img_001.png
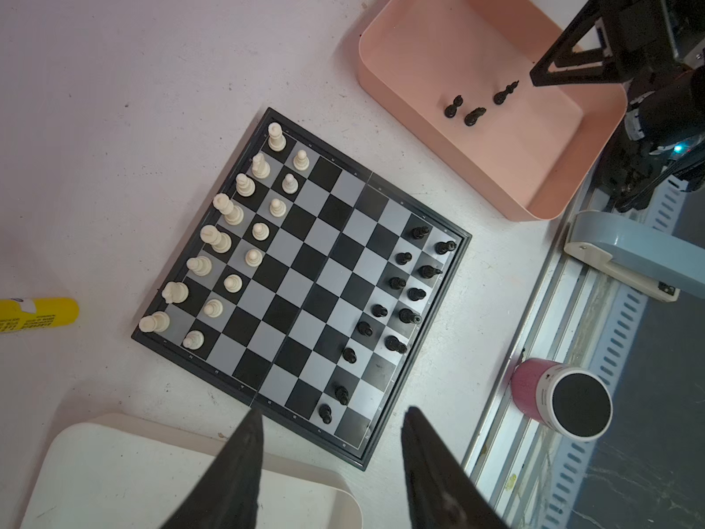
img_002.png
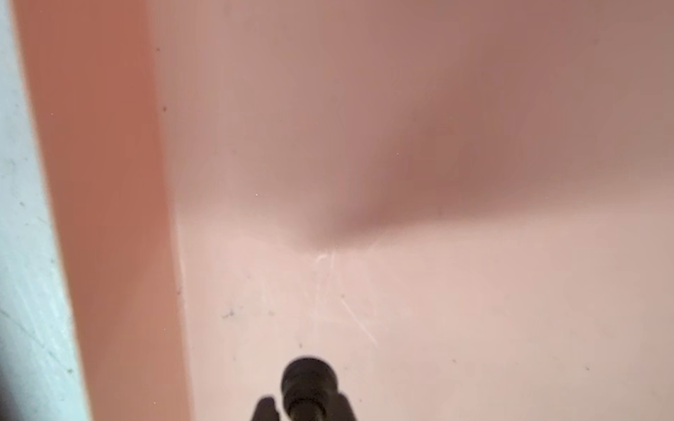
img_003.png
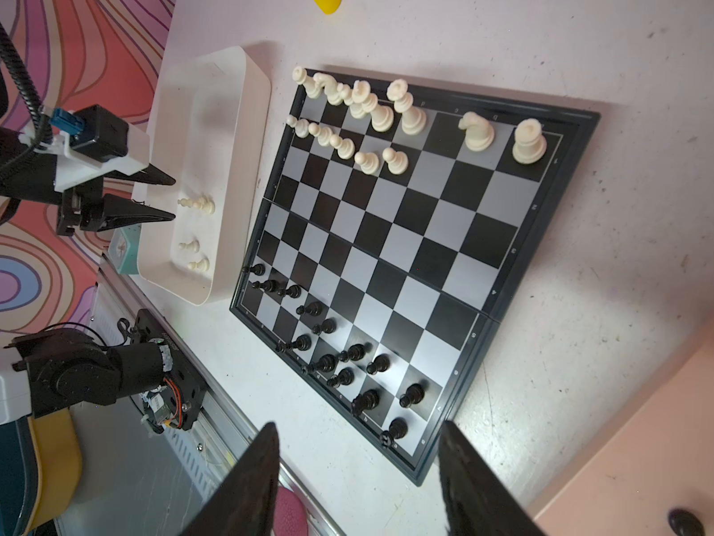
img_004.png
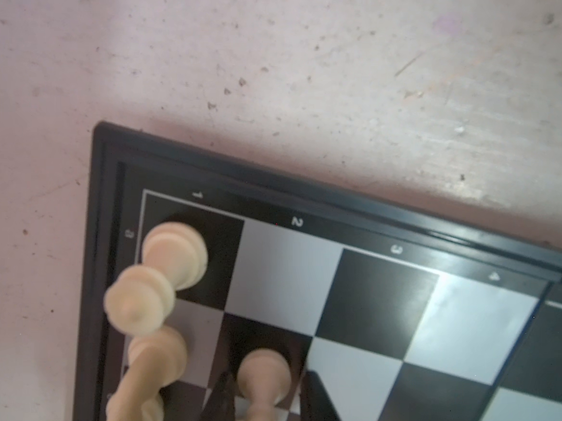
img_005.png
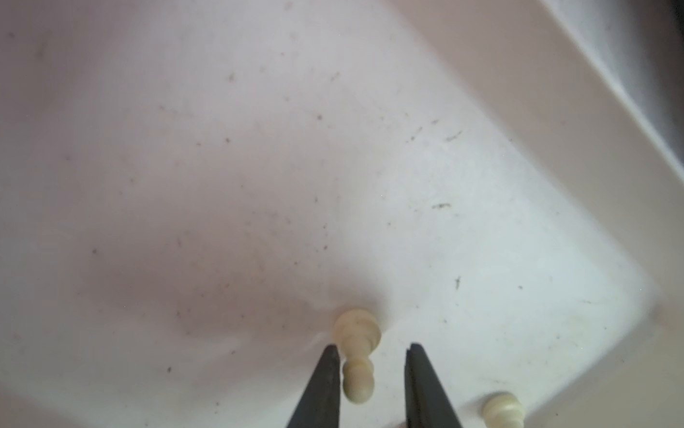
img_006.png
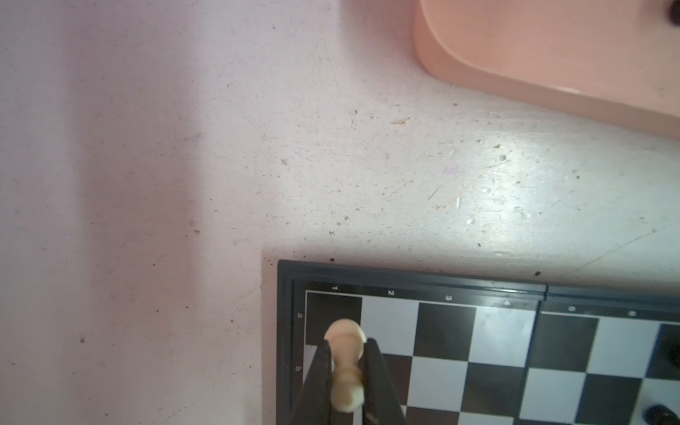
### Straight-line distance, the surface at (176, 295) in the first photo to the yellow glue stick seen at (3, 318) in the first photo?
Measured in 3D, the distance from the surface at (176, 295) in the first photo to the yellow glue stick seen at (3, 318) in the first photo is 11.1 centimetres.

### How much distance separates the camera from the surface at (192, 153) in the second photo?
The photo places the surface at (192, 153) in the second photo at a depth of 12.7 centimetres.

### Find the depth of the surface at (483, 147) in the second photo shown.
The surface at (483, 147) in the second photo shown has a depth from the camera of 12.4 centimetres.

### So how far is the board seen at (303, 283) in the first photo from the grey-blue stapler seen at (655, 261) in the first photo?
The distance separating the board seen at (303, 283) in the first photo and the grey-blue stapler seen at (655, 261) in the first photo is roughly 35.1 centimetres.

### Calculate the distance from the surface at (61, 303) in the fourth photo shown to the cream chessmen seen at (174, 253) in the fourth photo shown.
The direct distance between the surface at (61, 303) in the fourth photo shown and the cream chessmen seen at (174, 253) in the fourth photo shown works out to 7.4 centimetres.

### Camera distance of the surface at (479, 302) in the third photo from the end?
As far as I can tell, the surface at (479, 302) in the third photo from the end is 9.1 centimetres from the camera.

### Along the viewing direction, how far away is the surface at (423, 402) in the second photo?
The surface at (423, 402) in the second photo appears at a camera distance of 15.6 centimetres.

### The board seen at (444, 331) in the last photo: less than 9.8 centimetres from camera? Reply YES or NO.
NO

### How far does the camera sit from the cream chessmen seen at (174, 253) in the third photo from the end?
The photo places the cream chessmen seen at (174, 253) in the third photo from the end at a depth of 7.8 centimetres.

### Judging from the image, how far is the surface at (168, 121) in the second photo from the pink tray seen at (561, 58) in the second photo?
Going straight from the surface at (168, 121) in the second photo to the pink tray seen at (561, 58) in the second photo covers 10.0 centimetres.

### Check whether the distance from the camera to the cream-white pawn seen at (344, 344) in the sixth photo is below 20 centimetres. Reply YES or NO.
YES

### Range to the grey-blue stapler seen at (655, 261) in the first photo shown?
From the lens, the grey-blue stapler seen at (655, 261) in the first photo shown is about 31.8 centimetres away.

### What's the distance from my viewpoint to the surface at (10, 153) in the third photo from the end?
The surface at (10, 153) in the third photo from the end lies at roughly 10.2 centimetres from the camera.

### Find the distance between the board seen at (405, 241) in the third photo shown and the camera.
The distance from the camera to the board seen at (405, 241) in the third photo shown is 22.7 centimetres.

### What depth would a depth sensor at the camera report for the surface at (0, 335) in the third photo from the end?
The depth of the surface at (0, 335) in the third photo from the end is 12.2 centimetres.

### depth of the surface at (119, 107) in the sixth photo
The z-distance from the camera to the surface at (119, 107) in the sixth photo is 13.6 centimetres.

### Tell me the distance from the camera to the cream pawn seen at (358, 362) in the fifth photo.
From the lens, the cream pawn seen at (358, 362) in the fifth photo is about 9.6 centimetres away.

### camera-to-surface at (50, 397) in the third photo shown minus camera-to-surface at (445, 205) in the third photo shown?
Behind the surface at (445, 205) in the third photo shown, at a greater camera distance, sits the surface at (50, 397) in the third photo shown, by 10.6 centimetres.

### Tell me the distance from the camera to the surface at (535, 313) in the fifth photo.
The surface at (535, 313) in the fifth photo lies at roughly 11.2 centimetres from the camera.

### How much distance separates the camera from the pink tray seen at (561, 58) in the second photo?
In camera coordinates, the pink tray seen at (561, 58) in the second photo has a depth of 11.5 centimetres.

